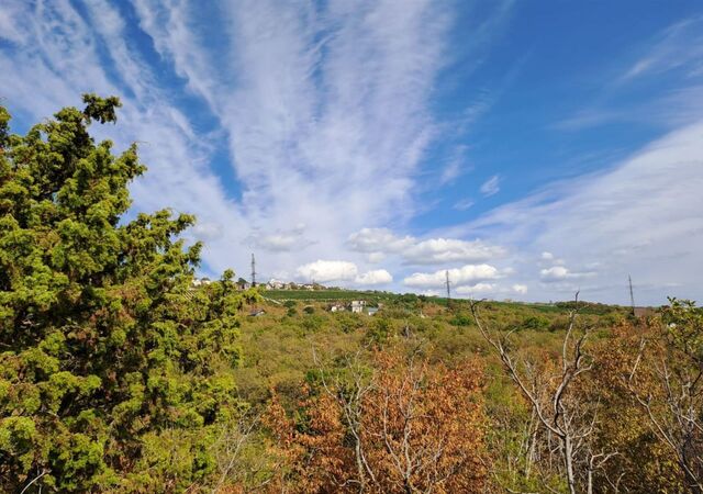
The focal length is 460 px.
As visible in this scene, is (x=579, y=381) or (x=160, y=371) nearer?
(x=160, y=371)

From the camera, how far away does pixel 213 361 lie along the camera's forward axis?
15281 millimetres

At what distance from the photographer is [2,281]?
10.8m

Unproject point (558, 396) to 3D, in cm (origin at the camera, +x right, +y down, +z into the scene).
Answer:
(170, 123, 376)

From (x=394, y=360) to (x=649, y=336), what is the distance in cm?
1042

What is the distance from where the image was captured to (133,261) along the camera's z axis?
13102 millimetres

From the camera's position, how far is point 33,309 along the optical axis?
10.3 m

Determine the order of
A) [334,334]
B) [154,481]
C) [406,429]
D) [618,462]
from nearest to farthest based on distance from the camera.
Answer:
[406,429] → [154,481] → [618,462] → [334,334]

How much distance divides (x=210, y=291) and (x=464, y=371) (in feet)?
44.0

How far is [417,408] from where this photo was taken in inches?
589

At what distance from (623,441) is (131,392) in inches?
695

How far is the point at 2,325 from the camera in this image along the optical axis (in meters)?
10.2

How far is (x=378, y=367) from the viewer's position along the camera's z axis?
75.3ft

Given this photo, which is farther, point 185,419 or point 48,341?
point 185,419

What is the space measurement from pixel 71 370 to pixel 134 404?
71.1 inches

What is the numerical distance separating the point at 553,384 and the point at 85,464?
1773 centimetres

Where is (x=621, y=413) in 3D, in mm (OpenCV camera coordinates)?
(11444, 7062, 19453)

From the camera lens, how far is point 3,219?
10.3 metres

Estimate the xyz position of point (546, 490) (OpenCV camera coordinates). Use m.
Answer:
(4.75, 5.92, 11.16)

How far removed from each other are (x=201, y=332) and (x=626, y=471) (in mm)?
16539

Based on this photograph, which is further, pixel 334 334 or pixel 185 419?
pixel 334 334

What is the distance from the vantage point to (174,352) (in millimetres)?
13164

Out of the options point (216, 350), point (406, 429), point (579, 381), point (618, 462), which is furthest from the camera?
point (579, 381)
